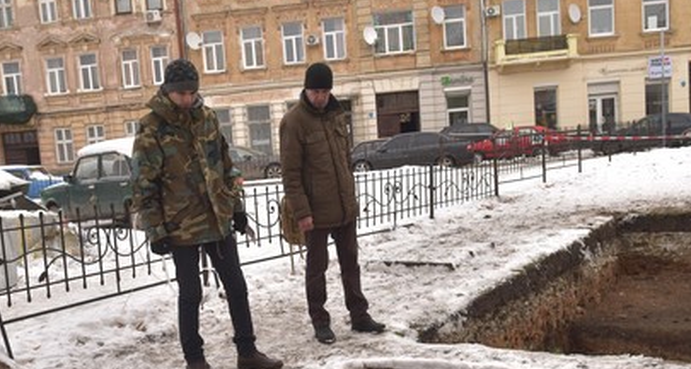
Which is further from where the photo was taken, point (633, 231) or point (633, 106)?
point (633, 106)

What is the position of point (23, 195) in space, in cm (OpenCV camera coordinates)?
(-470, 16, 903)

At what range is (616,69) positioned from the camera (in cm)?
2336

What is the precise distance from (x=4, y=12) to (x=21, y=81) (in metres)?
2.95

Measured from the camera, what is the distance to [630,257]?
794 centimetres

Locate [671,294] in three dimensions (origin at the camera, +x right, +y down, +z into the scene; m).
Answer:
(3.67, 1.24, 7.16)

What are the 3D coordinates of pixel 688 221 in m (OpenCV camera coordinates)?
(4.15, 0.44, 7.66)

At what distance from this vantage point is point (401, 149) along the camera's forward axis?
18636mm

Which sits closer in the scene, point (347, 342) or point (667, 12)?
point (347, 342)

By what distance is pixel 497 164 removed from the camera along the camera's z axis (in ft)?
36.7

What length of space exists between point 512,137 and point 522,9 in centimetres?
1256

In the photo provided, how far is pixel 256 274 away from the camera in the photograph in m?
6.25

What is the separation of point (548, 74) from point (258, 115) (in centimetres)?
1139

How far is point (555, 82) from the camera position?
77.8ft

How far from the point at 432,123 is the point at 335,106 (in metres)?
20.4

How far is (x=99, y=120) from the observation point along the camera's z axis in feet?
85.1

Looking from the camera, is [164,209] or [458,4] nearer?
[164,209]

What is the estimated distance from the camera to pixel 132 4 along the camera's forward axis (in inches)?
999

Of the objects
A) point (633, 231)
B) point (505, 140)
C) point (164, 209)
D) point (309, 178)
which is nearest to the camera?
point (164, 209)

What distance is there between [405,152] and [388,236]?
1087 cm

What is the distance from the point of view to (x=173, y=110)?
3.65 m

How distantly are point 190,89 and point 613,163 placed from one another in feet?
37.9

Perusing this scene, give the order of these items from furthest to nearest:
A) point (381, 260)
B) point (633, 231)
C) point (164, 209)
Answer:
point (633, 231), point (381, 260), point (164, 209)
